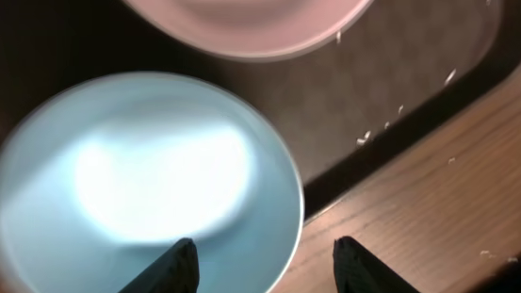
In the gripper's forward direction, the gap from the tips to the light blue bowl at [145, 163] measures 0.06 m.
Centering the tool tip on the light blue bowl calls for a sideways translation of 0.05 m left.
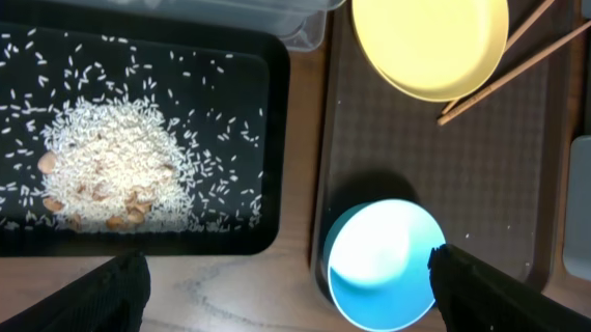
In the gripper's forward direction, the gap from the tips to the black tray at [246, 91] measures 0.24 m.
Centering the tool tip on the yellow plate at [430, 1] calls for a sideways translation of 0.16 m right.
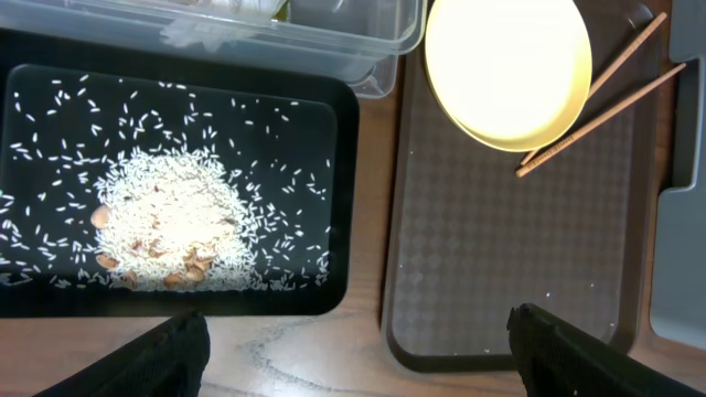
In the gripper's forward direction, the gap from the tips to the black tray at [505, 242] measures 0.24 m.
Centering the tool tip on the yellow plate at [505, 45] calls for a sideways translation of 0.15 m right.
